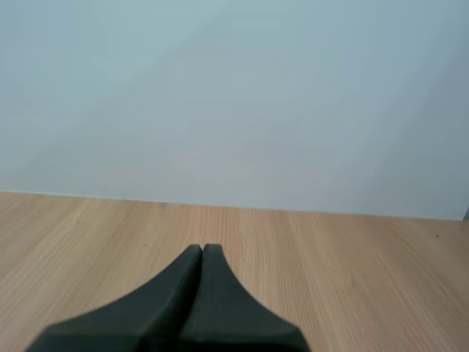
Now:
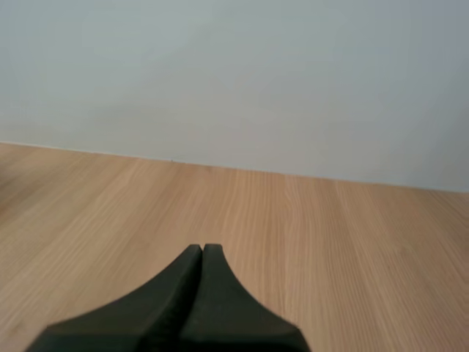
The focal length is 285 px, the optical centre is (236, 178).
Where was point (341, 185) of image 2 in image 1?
[295, 216]
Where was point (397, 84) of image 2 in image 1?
[338, 121]
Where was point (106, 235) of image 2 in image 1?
[45, 289]
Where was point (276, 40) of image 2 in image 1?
[224, 81]
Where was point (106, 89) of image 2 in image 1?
[50, 127]
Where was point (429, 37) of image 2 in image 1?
[362, 80]
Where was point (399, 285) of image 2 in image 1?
[350, 319]
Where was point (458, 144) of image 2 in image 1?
[395, 173]
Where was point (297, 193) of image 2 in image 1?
[252, 227]
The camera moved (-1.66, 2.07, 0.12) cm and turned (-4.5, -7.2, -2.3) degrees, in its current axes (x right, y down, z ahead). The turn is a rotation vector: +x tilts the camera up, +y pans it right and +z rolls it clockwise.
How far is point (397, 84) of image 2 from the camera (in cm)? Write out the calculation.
Same point in image 1: (338, 121)
Lens distortion: small
Corrected for the turn = (338, 121) rotated by (4.5, 7.2, 2.3) degrees = (386, 99)
Disparity in y = 99 - 84 = 15 px
Pixels from centre = 99 - 178 = -79 px
Depth = (focal length * move down - pixels from centre * move ahead) / disparity = (285 * 2.07 - (-79) * 0.12) / 15 = (589.95 - (-9.48)) / 15 = 599.43 / 15 = 40.0 cm
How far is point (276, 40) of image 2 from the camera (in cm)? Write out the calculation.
Same point in image 1: (224, 81)
Lens distortion: small
Corrected for the turn = (224, 81) rotated by (4.5, 7.2, 2.3) degrees = (265, 55)
Disparity in y = 55 - 40 = 15 px
Pixels from centre = 55 - 178 = -123 px
Depth = (focal length * move down - pixels from centre * move ahead) / disparity = (285 * 2.07 - (-123) * 0.12) / 15 = (589.95 - (-14.76)) / 15 = 604.71 / 15 = 40.3 cm
